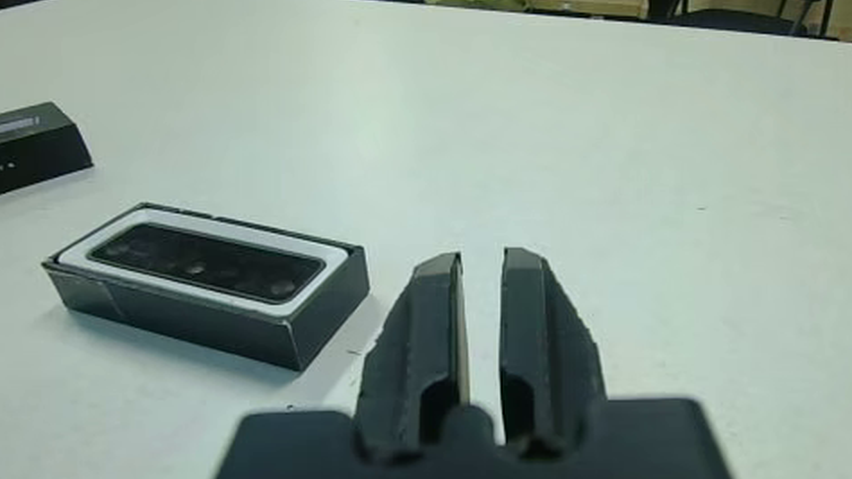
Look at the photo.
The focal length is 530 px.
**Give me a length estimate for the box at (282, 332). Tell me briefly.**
I'd put the box at (282, 332) at 4.3 inches.

